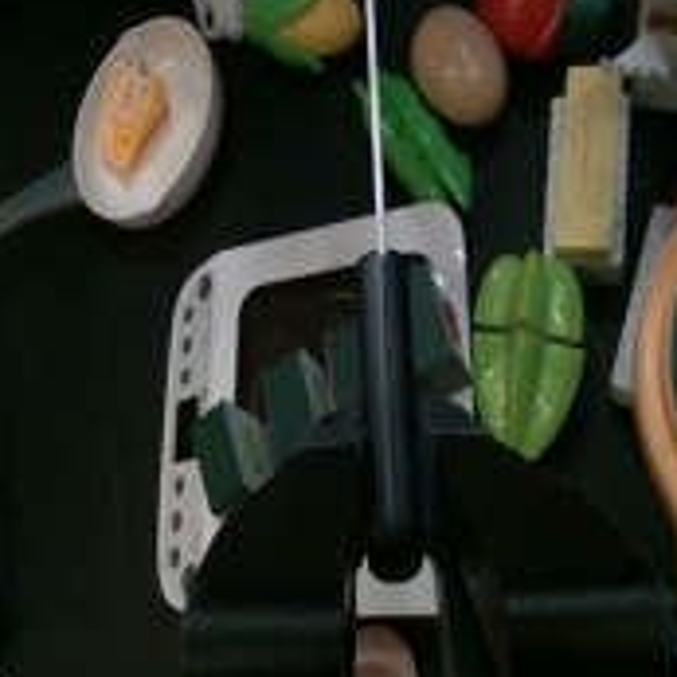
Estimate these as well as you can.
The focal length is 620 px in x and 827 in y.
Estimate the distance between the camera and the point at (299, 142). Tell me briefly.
Close to 40cm.
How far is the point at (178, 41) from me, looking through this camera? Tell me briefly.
Its depth is about 43cm.
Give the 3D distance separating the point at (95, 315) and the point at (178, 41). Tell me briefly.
Just about 16cm.
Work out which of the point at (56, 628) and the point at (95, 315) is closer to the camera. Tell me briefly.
The point at (56, 628) is closer.
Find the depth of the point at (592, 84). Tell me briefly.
Around 30cm.
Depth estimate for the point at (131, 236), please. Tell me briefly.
Maybe 44cm.
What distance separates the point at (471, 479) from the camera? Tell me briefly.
10cm, roughly.
